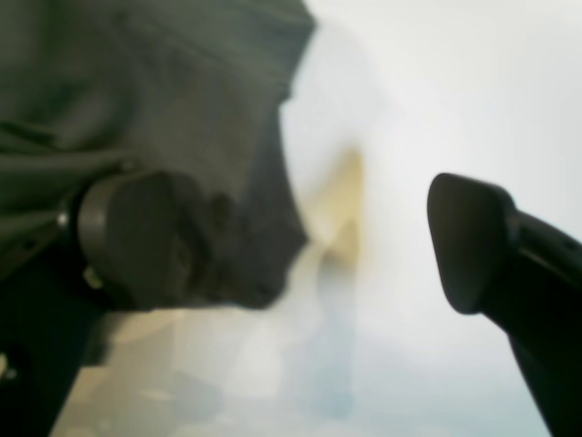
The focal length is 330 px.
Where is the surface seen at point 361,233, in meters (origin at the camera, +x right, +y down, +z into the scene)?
(0.037, 0.008, 0.176)

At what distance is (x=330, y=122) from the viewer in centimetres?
15.7

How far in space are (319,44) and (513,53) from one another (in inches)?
3.92

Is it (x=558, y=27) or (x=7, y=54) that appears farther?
(x=558, y=27)

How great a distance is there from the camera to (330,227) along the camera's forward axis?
0.561ft

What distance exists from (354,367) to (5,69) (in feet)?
0.685

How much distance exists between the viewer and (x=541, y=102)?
17.3cm

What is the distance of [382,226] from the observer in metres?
0.177

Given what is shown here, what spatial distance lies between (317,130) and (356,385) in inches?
6.08

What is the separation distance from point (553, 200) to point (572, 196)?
0.042 feet

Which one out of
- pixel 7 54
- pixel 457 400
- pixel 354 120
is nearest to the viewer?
pixel 7 54

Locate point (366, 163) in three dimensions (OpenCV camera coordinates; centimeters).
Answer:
(3.8, -2.7, 16.5)

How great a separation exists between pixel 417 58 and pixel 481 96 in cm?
4.1

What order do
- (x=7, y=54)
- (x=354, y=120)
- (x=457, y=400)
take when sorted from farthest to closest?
(x=457, y=400) > (x=354, y=120) > (x=7, y=54)

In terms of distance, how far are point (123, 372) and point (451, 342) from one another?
0.629 feet

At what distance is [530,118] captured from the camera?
6.89 inches

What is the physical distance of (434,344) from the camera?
20.5 centimetres

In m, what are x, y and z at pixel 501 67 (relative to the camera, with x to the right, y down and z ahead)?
(0.105, -0.075, 0.164)

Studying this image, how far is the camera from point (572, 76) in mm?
171

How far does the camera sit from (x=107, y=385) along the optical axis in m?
0.176

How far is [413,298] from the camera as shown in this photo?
19.4 centimetres

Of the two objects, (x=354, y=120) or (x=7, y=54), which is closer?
(x=7, y=54)
